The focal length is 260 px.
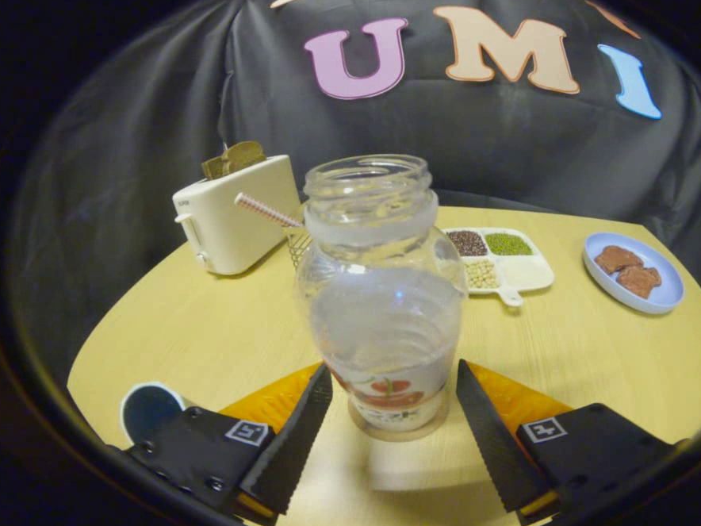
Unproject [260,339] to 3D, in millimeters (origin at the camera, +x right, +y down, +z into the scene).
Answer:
(-104, 96, 270)

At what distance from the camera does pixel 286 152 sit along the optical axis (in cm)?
76.7

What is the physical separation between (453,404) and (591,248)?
35.4 centimetres

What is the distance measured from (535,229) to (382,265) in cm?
45.6

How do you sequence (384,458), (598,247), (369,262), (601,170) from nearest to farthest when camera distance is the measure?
(369,262), (384,458), (598,247), (601,170)

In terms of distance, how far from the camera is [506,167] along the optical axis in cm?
52.5

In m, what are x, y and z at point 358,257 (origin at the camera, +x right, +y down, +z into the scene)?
(0.002, -0.002, 0.079)

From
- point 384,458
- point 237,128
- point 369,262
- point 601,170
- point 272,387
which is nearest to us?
point 369,262

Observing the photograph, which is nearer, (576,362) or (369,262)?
(369,262)

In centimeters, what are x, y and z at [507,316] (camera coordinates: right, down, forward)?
(16.8, 6.8, 24.1)

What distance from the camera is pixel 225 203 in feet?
1.09

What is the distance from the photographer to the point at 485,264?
30.5 cm

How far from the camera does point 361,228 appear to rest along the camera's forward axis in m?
0.07

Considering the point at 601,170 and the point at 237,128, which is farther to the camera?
the point at 237,128

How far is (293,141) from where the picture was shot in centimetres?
73.6

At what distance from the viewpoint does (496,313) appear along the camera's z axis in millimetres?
248

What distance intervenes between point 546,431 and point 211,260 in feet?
1.45

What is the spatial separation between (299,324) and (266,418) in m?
0.20

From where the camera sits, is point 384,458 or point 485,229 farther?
point 485,229

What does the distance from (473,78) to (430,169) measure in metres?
0.32

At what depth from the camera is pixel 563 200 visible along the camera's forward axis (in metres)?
0.49

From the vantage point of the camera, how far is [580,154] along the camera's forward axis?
15.63 inches

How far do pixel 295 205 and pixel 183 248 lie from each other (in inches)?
13.44
